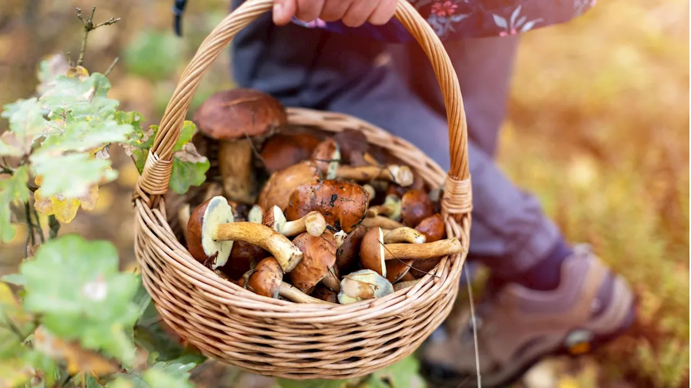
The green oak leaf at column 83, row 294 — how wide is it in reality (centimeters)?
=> approximately 5.5 cm
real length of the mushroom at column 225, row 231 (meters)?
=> approximately 0.091 m
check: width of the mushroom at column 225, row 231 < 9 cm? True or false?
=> true
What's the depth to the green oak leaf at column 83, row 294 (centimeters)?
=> approximately 37.4 cm
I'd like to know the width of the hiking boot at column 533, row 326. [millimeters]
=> approximately 95 mm
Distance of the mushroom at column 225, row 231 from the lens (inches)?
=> approximately 20.6 in
